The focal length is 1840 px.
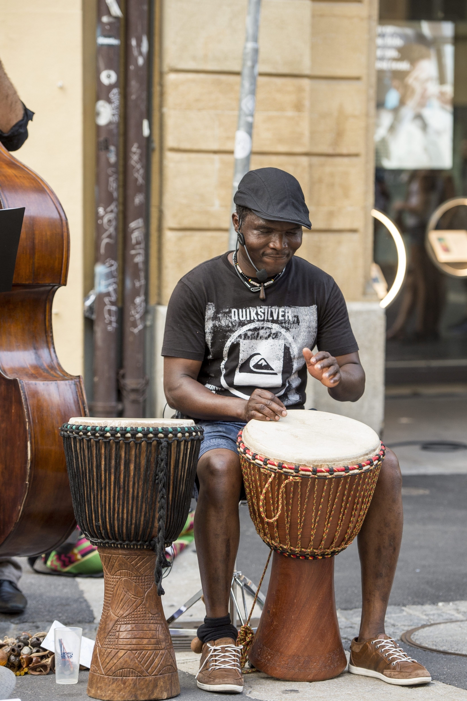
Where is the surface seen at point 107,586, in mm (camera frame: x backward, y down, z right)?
(-5035, 646, -343)

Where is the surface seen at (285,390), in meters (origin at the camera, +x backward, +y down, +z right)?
(-5.93, 0.13, 0.17)

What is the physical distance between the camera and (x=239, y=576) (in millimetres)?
5680

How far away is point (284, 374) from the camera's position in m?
5.87

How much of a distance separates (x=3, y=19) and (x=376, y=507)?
6270 millimetres

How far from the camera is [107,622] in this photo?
4969 mm

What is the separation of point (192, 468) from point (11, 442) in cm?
57

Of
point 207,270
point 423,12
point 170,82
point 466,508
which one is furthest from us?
point 423,12

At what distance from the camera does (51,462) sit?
17.6 ft

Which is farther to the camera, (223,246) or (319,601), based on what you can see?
(223,246)

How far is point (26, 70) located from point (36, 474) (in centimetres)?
598

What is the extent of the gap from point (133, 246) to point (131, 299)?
32 cm

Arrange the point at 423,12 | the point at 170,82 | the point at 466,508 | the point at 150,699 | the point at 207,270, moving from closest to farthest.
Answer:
the point at 150,699 → the point at 207,270 → the point at 466,508 → the point at 170,82 → the point at 423,12

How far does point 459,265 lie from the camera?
59.2ft

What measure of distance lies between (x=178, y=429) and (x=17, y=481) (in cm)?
58

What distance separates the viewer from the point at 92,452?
4.97 m

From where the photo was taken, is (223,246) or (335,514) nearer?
(335,514)

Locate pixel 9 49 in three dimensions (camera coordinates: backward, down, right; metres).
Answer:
(-10.87, -1.77, -1.32)

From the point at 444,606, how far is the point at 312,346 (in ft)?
3.87

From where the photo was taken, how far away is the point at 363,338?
11.8 metres

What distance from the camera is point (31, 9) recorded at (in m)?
10.9

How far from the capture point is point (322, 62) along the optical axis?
11.7 m

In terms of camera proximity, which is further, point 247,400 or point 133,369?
point 133,369
